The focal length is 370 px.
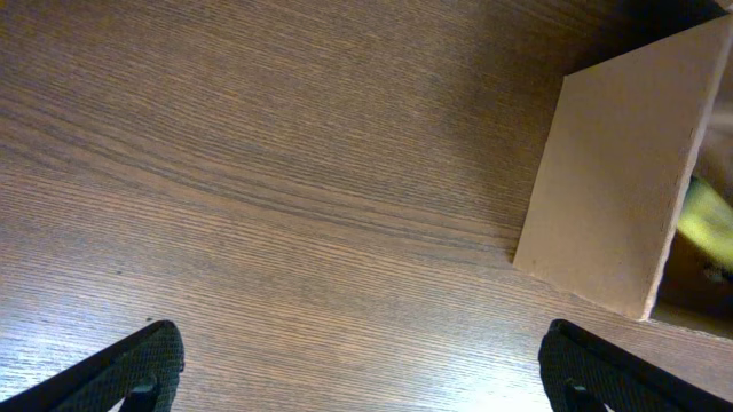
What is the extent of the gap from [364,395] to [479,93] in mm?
214

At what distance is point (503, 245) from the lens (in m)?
0.25

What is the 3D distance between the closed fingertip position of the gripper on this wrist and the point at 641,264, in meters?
0.13

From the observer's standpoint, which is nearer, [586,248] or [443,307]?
[586,248]

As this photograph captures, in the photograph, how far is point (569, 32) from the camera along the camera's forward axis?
24.8cm

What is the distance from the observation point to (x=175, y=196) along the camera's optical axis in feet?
0.72

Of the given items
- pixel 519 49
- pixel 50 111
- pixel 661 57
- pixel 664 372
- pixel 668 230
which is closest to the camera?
pixel 664 372

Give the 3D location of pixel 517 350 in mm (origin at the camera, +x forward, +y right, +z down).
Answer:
(262, 106, 102)

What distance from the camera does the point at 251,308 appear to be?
23.3cm

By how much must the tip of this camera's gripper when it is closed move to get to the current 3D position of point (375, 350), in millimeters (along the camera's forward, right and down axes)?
(151, 6, 62)

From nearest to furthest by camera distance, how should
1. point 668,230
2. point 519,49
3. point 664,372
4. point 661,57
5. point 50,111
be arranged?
point 664,372
point 668,230
point 661,57
point 50,111
point 519,49

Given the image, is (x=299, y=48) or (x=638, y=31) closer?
(x=299, y=48)

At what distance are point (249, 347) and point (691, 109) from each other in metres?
0.26

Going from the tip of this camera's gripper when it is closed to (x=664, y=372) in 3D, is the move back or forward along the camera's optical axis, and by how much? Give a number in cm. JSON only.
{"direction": "back", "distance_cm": 2.9}

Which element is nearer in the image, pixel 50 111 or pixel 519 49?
pixel 50 111

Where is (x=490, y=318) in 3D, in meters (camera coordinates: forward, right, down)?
(0.256, 0.085, 0.077)

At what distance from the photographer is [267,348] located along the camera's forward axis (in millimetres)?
236

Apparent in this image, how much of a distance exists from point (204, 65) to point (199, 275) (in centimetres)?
12.5

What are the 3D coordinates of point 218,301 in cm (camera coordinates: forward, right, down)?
(22.9, -9.3, 5.9)

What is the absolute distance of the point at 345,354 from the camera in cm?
24.4

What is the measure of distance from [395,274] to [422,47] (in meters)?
0.15

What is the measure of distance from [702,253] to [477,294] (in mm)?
167

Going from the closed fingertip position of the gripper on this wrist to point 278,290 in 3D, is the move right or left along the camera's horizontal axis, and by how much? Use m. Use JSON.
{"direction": "left", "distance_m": 0.055}

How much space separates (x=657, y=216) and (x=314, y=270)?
0.18 metres

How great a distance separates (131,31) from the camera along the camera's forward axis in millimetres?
210

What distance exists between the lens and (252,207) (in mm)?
228

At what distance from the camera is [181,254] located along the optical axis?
0.735ft
